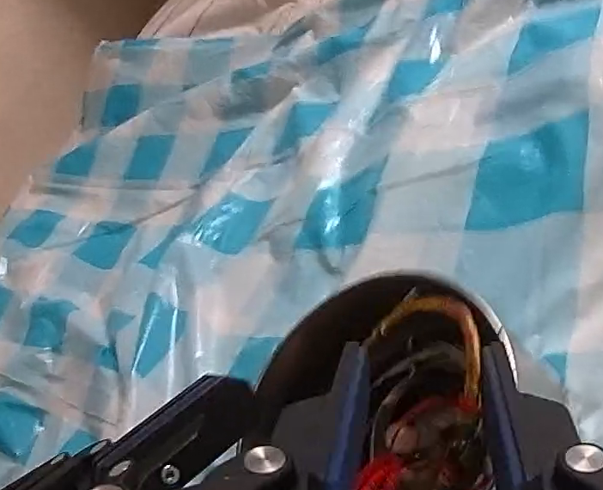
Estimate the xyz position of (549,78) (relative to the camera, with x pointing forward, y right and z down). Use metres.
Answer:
(0.233, 0.121, -0.084)

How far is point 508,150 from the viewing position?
0.741 feet

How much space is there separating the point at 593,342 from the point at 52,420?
415 millimetres

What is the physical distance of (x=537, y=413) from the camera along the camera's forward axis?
84 millimetres

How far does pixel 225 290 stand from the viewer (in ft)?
1.04

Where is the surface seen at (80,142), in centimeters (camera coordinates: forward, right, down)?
(62.3, -28.6, -12.4)

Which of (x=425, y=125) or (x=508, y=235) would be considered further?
(x=425, y=125)

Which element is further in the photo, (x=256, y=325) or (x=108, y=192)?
(x=108, y=192)

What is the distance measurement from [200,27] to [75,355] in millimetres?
447

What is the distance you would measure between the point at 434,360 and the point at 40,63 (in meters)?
0.96

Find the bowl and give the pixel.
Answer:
(509, 344)

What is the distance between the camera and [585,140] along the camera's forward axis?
19.4 centimetres

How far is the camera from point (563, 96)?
21.6cm

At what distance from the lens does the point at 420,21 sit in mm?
399

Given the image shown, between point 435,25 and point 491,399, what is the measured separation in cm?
35.1

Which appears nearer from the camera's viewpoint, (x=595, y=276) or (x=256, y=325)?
(x=595, y=276)

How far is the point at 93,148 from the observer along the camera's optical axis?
0.60 metres

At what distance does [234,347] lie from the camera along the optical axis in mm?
275
